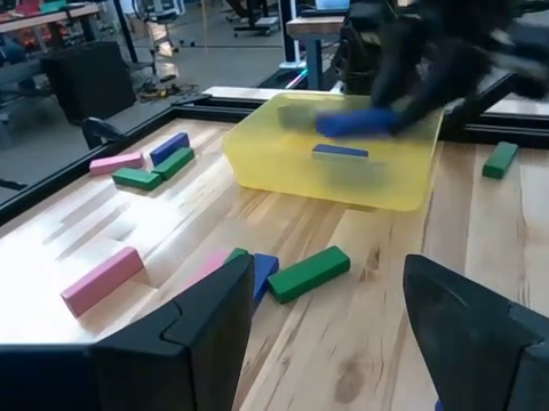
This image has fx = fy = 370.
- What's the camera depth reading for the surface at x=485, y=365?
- 0.07 m
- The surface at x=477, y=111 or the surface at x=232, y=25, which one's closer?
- The surface at x=477, y=111
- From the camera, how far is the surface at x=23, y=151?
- 3.07 m
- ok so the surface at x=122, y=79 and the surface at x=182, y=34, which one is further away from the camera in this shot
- The surface at x=182, y=34
